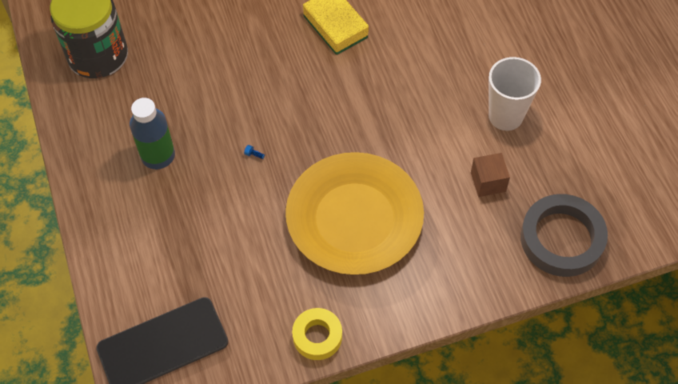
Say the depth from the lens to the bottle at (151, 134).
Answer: 4.4 ft
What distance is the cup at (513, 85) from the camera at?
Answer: 4.7 ft
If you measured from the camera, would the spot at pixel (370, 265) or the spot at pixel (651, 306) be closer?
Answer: The spot at pixel (370, 265)
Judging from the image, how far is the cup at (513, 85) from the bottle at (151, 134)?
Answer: 1.6 ft
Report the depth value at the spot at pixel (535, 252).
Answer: 4.4 ft
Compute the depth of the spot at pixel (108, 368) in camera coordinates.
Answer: 4.2 ft
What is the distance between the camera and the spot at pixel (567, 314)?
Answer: 6.7 ft
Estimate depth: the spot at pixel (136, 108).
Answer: 4.4 ft
